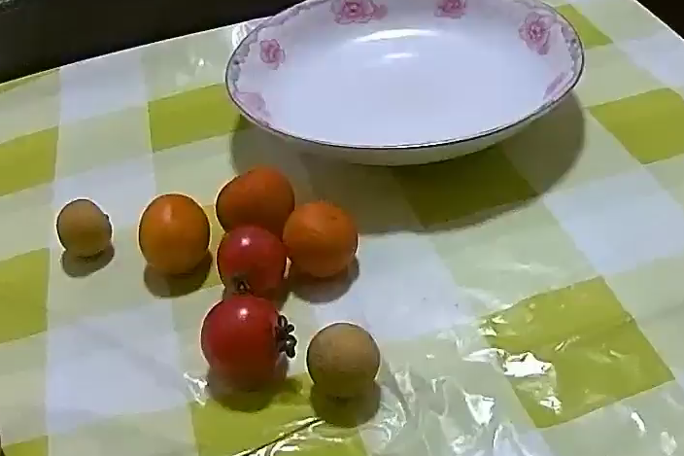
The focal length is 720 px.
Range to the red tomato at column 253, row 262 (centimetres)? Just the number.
27
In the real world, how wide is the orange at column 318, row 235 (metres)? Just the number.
0.03
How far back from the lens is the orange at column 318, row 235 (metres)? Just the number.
0.28
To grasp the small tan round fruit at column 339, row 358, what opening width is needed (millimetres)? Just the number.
24
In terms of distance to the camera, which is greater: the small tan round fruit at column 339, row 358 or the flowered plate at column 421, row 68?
flowered plate
